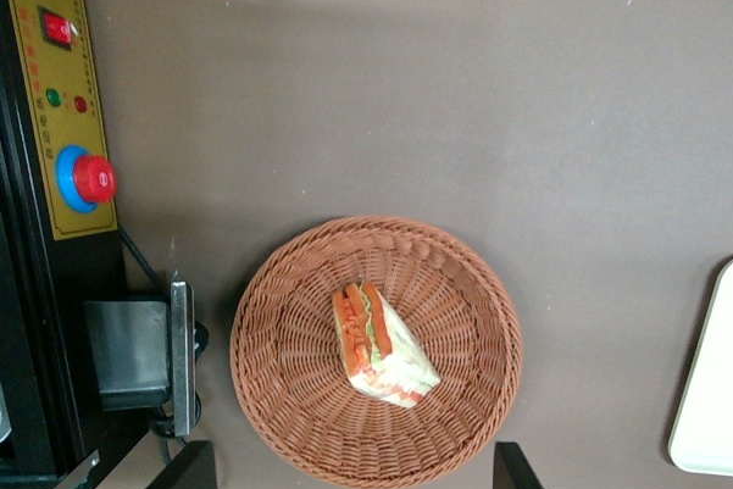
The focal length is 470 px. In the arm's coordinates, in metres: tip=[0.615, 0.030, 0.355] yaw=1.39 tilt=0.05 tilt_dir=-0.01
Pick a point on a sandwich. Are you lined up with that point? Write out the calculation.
Sandwich: at (379, 345)
Spot straight below the gripper: (377, 277)
Offset right in the image: about 0.003 m
Offset up in the image: about -0.042 m
Image right, in the arm's axes = (cos(yaw), sin(yaw)) = (cos(1.39), sin(1.39)) = (0.180, 0.984)
Image up, in the arm's axes = (-sin(yaw), cos(yaw)) = (-0.984, 0.180)
Move = offset right * image right + offset up * image up = 0.003 * (0.180, 0.984) + (-0.042) * (-0.984, 0.180) = (0.042, -0.005) m
New position = tip + move = (0.615, 0.030) + (0.042, -0.005) = (0.657, 0.025) m
Distance to move = sqrt(0.042^2 + (-0.005)^2) = 0.042 m
Lined up (within 0.02 m)? 0.042 >= 0.02, so no
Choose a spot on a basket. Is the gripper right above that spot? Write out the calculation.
Basket: at (282, 365)
Spot straight below the gripper: (377, 277)
Offset right in the image: about -0.106 m
Offset up in the image: about -0.097 m
Image right, in the arm's axes = (cos(yaw), sin(yaw)) = (cos(1.39), sin(1.39)) = (0.180, 0.984)
Image up, in the arm's axes = (-sin(yaw), cos(yaw)) = (-0.984, 0.180)
Move = offset right * image right + offset up * image up = -0.106 * (0.180, 0.984) + (-0.097) * (-0.984, 0.180) = (0.076, -0.122) m
New position = tip + move = (0.615, 0.030) + (0.076, -0.122) = (0.691, -0.092) m
Distance to move = sqrt(0.076^2 + (-0.122)^2) = 0.144 m
Lined up (within 0.02 m)? 0.144 >= 0.02, so no
